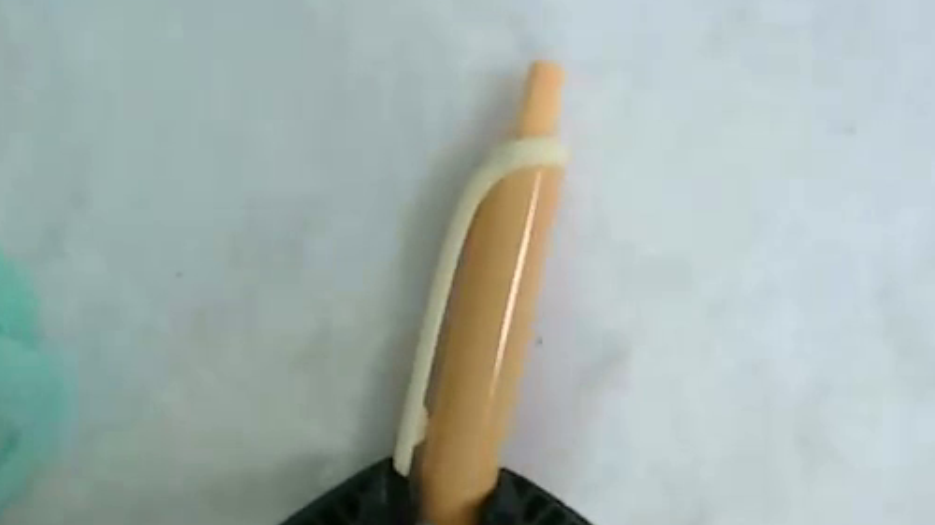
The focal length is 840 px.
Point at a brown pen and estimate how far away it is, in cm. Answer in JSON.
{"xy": [492, 307], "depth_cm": 12.8}
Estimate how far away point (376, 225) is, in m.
0.13
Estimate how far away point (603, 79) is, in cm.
12.9
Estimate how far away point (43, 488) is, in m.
0.13
